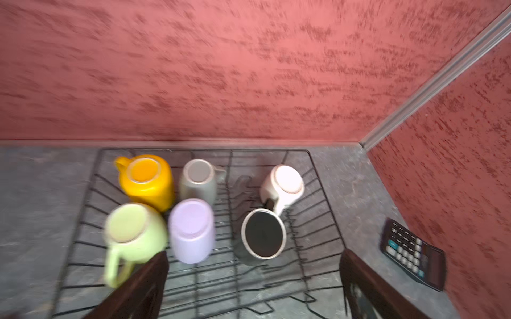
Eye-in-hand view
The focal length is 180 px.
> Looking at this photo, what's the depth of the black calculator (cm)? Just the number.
48.5
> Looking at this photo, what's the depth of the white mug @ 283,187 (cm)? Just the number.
39.1
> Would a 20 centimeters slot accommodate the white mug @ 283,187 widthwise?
Yes.
